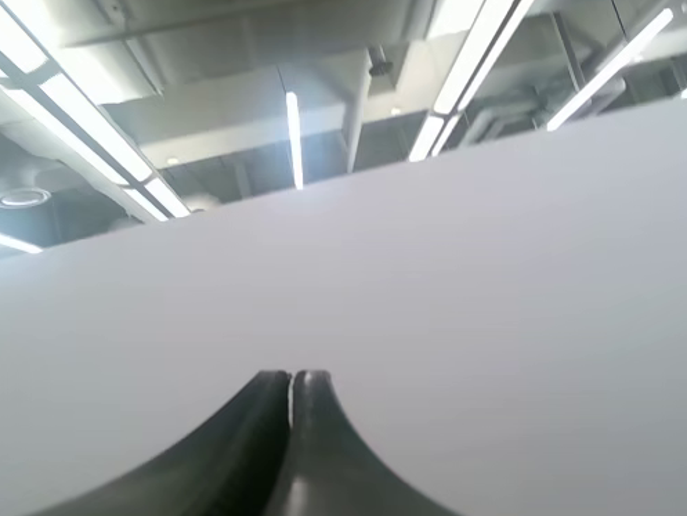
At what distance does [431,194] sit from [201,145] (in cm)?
347.1

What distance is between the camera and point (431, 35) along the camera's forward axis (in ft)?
8.997

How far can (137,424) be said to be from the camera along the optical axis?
0.458m

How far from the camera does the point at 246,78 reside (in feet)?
9.997

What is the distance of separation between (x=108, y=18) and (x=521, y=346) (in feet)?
7.151

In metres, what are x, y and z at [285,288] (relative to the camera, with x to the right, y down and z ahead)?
(-0.051, 0.027, 0.479)

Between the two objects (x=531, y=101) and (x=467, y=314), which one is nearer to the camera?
(x=467, y=314)

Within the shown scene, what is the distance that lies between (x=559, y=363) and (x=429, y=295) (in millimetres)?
126

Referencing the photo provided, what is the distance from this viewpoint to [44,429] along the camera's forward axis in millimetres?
460

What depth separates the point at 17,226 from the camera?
4357mm

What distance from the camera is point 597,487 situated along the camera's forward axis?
44.6 centimetres

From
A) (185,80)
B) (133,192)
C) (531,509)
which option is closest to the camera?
(531,509)

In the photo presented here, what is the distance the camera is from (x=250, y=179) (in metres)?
4.342

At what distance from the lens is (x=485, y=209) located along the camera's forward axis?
1.611 ft

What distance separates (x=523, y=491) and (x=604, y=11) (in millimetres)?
4066

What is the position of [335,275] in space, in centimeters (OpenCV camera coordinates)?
(-0.7, 1.6, 48.0)

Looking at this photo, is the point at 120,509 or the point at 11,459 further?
the point at 11,459

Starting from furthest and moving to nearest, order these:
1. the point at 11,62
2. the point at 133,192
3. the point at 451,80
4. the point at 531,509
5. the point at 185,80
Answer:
the point at 133,192 > the point at 451,80 > the point at 185,80 > the point at 11,62 > the point at 531,509

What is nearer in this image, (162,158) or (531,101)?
(162,158)

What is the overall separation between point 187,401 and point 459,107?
3.315m

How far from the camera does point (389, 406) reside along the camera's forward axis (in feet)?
1.494

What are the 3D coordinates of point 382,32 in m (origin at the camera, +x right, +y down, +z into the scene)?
(0.188, -1.091, 2.594)

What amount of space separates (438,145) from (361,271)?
378.8 centimetres
